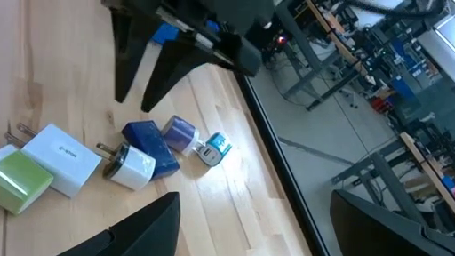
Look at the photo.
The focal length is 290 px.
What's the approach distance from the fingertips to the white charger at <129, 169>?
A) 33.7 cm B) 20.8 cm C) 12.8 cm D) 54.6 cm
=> C
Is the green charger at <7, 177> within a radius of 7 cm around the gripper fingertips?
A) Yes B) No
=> B
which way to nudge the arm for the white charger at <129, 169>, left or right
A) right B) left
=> B
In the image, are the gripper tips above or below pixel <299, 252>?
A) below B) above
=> B
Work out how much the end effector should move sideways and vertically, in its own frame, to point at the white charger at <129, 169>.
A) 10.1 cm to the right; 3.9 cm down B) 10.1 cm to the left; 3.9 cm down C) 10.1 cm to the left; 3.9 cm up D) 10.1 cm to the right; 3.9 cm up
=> B
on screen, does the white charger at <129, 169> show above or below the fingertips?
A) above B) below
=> A
